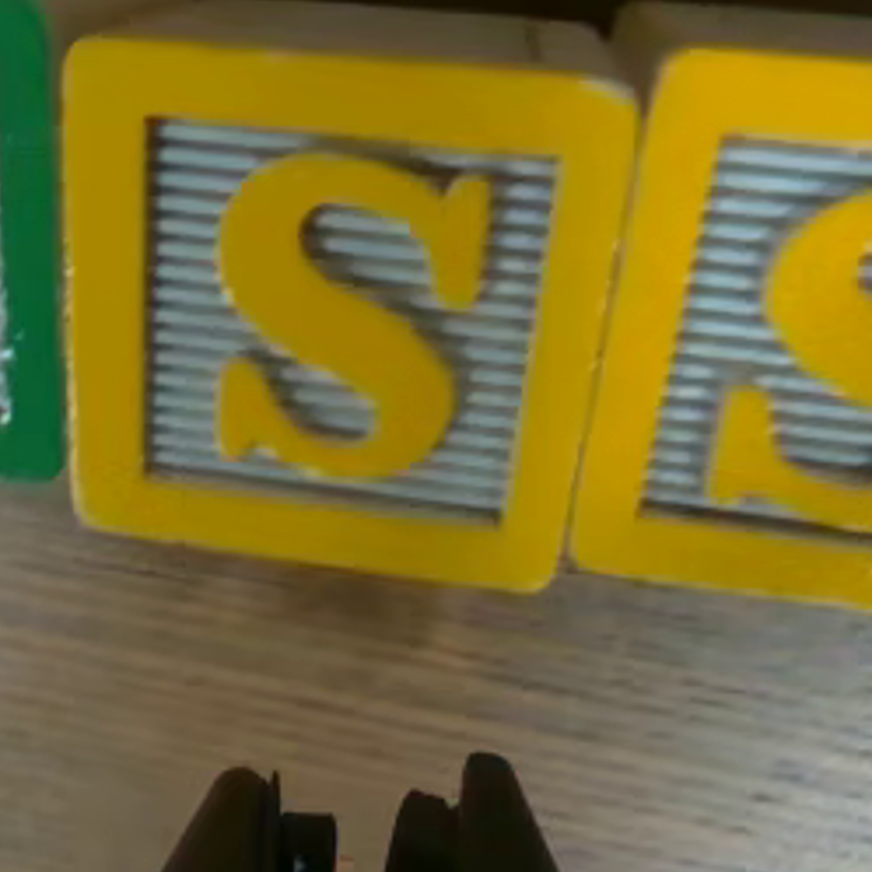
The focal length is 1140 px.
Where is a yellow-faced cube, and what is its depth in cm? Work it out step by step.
Location: (348, 169)
Edges: (66, 247), (601, 314)
Size in the image = √((601 - 66)² + (314 - 247)²) = 539 px
Physical size ≈ 3.0 cm
Depth = focal length · physical size / size in the image = 1140 · 3.0 / 539 = 6.3 cm
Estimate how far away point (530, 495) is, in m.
0.07
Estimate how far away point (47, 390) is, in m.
0.07
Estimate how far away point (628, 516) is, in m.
0.07
